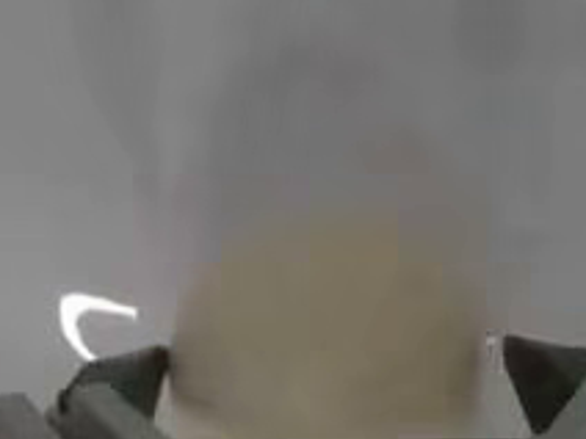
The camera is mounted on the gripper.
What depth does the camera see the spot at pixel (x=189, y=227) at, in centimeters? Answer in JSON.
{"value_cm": 25}
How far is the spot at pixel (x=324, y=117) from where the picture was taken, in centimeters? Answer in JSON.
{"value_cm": 25}
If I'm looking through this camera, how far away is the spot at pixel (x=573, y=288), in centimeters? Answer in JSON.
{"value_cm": 25}
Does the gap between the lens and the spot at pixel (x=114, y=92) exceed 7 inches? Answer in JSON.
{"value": true}
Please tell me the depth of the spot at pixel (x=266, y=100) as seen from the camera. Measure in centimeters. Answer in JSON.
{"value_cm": 25}
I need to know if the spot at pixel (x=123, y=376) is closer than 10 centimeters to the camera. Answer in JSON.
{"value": false}
